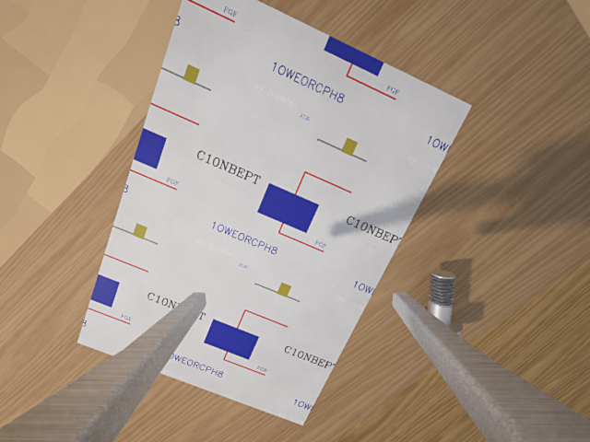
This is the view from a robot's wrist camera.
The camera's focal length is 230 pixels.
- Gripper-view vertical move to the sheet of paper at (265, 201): up
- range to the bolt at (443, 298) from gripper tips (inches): 5
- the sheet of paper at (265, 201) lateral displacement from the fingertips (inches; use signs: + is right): -1
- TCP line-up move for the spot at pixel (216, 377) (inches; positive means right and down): -3, 4
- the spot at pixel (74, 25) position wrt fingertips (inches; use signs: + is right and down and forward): -6, -6, 3
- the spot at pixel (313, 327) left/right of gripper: right
